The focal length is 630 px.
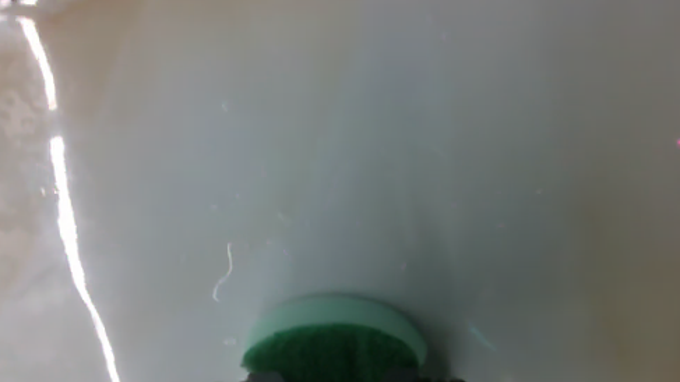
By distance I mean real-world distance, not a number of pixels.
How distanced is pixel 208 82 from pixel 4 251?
0.114 metres

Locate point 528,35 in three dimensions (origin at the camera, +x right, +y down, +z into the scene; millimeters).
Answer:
(73, -60, 245)

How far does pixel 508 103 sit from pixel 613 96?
0.040 meters

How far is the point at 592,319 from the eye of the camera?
25.7 centimetres

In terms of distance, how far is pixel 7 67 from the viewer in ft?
0.851

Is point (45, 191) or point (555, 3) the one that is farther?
point (45, 191)

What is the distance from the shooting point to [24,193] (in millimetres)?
266

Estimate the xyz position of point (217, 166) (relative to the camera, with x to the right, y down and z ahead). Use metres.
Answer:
(-0.050, -0.010, 0.259)

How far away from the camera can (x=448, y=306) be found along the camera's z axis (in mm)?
260

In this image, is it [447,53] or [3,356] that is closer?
[447,53]

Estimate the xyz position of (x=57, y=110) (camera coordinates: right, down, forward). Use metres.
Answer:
(-0.115, -0.033, 0.260)

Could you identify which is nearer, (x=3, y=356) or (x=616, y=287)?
(x=616, y=287)

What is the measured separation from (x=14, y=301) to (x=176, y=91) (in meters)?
0.116

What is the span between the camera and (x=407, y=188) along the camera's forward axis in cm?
25.5

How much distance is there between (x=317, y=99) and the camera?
25.3 centimetres

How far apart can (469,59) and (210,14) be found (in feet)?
0.340

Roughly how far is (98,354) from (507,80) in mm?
206

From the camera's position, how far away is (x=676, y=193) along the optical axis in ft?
0.815

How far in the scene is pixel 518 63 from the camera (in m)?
0.246

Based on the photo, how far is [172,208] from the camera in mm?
262

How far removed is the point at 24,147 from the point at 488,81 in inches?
7.50
